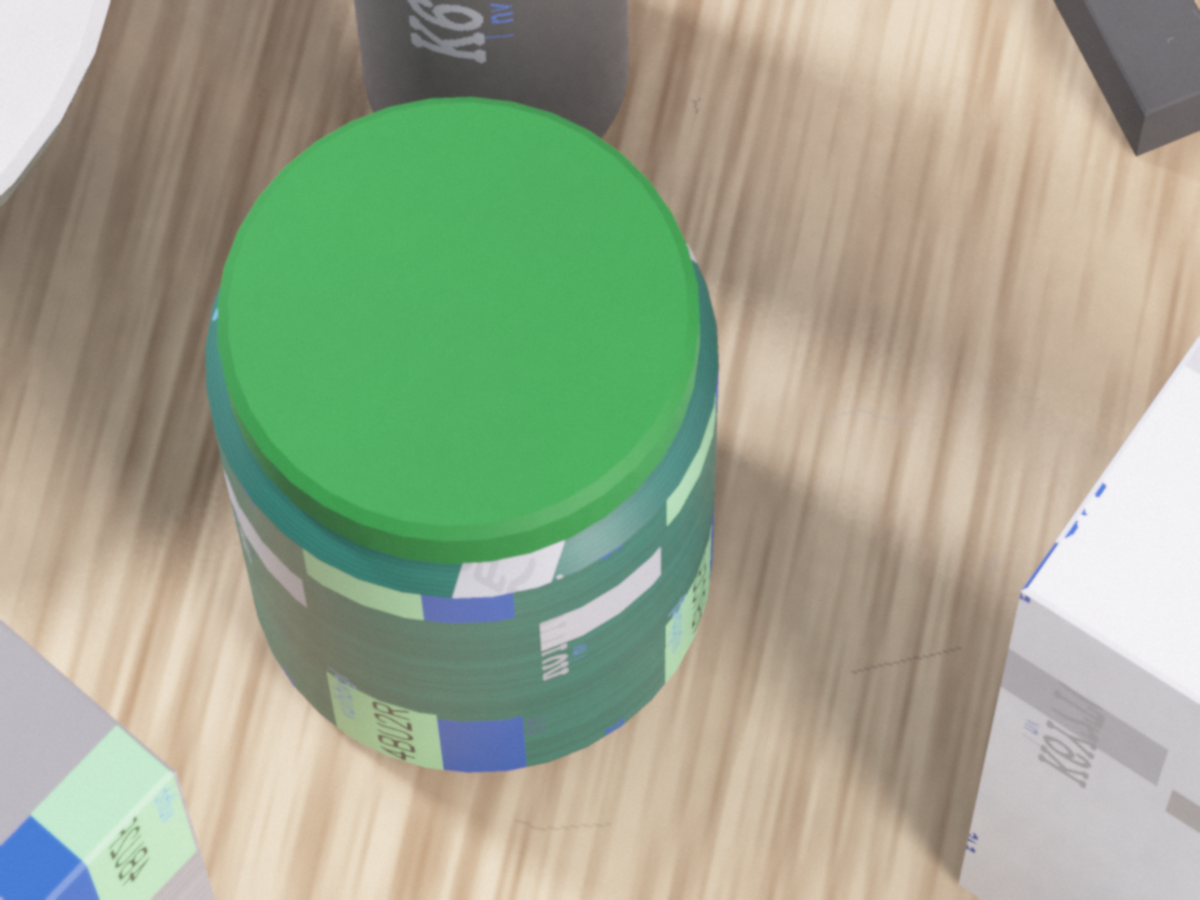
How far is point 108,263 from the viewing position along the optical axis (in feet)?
3.10

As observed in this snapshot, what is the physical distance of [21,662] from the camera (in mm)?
680

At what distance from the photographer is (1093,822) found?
2.675 feet

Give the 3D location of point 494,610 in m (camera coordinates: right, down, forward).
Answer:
(-0.018, 0.027, 0.814)

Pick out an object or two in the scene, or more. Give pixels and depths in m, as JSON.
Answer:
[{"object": "jar", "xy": [468, 431], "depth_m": 0.797}]

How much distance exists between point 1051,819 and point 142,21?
0.27m

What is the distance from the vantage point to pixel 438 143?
0.82 m

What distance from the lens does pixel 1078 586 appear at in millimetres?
743

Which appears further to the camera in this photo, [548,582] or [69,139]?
[69,139]

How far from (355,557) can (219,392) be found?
3.9 centimetres

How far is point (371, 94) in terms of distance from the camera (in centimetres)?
94.1

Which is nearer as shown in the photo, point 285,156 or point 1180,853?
point 1180,853

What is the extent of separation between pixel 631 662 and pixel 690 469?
0.214ft

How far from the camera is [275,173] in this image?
0.95 metres

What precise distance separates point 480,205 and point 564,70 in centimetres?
9.9

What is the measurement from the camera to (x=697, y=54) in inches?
37.75

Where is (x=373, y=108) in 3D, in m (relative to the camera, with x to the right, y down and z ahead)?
(-0.045, -0.068, 0.946)

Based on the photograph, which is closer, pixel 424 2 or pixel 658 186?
pixel 424 2
